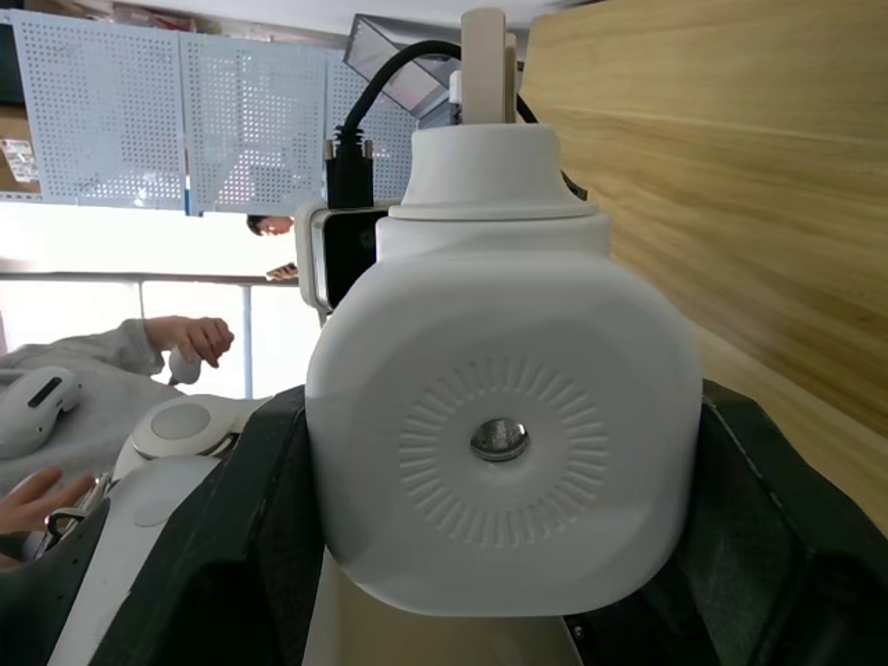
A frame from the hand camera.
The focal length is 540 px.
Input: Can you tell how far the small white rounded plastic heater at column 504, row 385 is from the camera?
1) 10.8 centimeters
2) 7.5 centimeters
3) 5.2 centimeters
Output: 2) 7.5 centimeters
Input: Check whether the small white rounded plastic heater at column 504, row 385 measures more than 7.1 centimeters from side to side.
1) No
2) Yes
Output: 1) No
